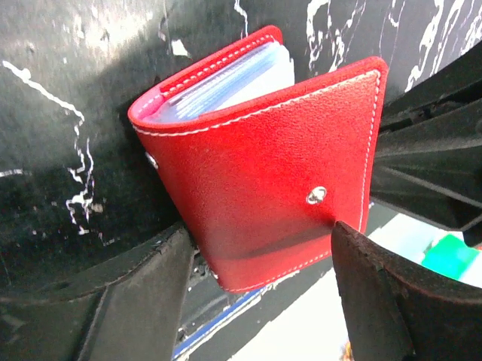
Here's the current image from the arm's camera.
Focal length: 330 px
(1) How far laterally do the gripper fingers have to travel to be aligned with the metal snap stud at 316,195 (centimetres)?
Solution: It's 2.3 centimetres to the right.
